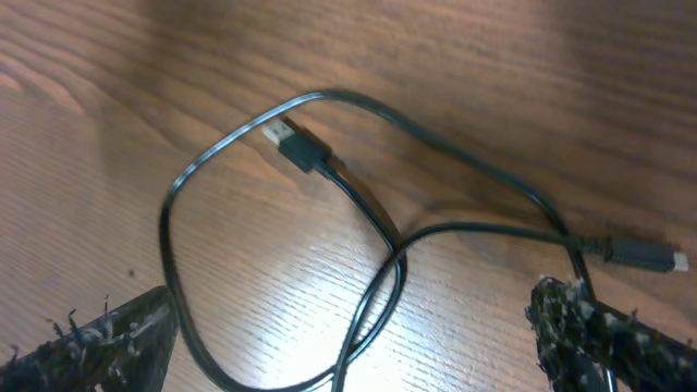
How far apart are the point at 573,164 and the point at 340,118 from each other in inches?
4.27

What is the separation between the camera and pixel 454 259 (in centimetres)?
16.2

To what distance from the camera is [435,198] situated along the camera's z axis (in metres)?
0.166

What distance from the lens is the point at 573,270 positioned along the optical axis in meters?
0.149

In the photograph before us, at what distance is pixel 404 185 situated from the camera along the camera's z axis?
0.170 metres

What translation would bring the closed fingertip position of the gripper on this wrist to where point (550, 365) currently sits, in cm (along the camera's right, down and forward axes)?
(5.1, 0.7, -0.8)

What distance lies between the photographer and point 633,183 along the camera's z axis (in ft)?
0.476

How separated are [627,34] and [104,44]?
29.0cm

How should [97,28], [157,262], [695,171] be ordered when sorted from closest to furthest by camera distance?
[695,171] < [157,262] < [97,28]

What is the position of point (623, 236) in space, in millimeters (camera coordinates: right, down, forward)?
(115, 18, 144)

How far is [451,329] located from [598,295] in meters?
0.062

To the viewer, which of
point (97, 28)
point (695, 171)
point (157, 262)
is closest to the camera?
point (695, 171)

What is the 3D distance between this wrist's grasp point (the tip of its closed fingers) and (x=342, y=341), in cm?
8.6

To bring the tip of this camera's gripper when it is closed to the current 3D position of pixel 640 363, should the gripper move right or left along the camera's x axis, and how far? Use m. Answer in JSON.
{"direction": "right", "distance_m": 0.051}

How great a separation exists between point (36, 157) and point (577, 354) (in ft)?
1.022

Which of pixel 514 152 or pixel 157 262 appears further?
pixel 157 262

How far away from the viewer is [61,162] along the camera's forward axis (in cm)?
23.1

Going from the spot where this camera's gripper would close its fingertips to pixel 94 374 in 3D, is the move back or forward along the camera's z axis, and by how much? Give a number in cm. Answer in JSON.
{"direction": "back", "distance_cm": 2.9}

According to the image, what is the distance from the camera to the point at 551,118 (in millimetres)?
155

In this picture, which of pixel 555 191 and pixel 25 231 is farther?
pixel 25 231

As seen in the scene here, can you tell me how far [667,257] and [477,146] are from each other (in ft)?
0.270

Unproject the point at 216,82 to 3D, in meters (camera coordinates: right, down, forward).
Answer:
(-0.074, -0.064, 0.202)

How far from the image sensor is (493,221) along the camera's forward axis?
15.8 centimetres

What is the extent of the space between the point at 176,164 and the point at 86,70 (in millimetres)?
100

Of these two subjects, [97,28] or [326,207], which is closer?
[326,207]

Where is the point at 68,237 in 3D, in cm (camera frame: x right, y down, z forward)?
(-17.8, 2.8, 22.5)

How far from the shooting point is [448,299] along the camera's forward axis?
0.529ft
